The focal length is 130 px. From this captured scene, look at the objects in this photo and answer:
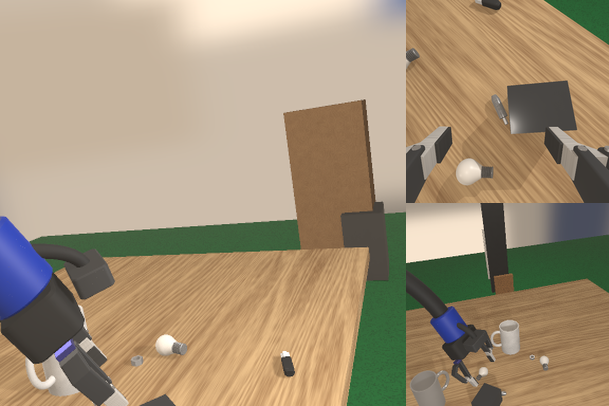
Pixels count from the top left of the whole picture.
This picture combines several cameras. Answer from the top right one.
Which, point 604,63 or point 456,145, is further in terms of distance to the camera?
point 604,63

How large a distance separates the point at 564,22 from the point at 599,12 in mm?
1396

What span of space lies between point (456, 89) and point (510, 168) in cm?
14.2

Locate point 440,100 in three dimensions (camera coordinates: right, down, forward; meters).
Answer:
(-0.107, -0.002, 0.200)

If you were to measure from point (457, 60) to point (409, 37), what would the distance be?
4.26 inches

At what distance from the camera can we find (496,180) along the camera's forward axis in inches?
6.88

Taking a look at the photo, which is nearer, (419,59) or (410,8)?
(419,59)

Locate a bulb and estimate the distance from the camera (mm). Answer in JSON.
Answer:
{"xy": [472, 171], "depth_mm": 152}

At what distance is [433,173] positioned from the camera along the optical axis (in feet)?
0.577

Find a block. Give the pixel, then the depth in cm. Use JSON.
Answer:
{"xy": [540, 107], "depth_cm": 14.5}

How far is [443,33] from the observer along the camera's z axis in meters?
0.227

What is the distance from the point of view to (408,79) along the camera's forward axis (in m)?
0.208

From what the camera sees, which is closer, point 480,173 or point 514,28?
point 480,173

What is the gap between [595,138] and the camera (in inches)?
7.36

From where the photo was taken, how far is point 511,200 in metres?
0.170

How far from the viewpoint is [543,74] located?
0.682 ft

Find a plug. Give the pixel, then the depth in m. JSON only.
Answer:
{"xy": [499, 108], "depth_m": 0.184}

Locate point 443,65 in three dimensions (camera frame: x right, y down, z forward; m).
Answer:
(-0.111, -0.062, 0.213)

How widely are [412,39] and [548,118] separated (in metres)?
0.270

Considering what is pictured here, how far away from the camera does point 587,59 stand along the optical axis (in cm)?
21.3
